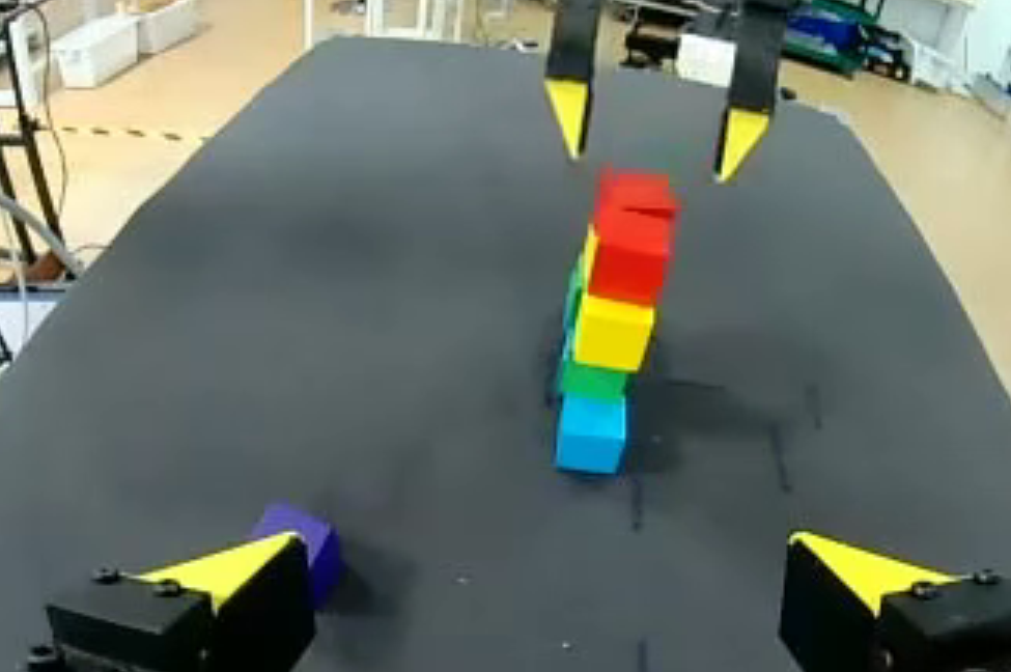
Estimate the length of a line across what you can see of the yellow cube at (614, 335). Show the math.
Physical size ~ 3.3 cm
Edges: (575, 327), (649, 342)
Size in pixels = sqrt((649 - 575)**2 + (342 - 327)**2) = 76 px
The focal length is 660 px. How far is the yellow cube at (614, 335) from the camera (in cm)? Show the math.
Depth = focal length * physical size / size in pixels = 660 * 3.3 / 76 = 28.7 cm
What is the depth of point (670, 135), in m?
0.648
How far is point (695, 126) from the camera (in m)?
0.678
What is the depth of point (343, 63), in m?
0.684
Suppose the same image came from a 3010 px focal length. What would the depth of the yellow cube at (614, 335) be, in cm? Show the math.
Depth = focal length * physical size / size in pixels = 3010 * 3.3 / 76 = 130.7 cm
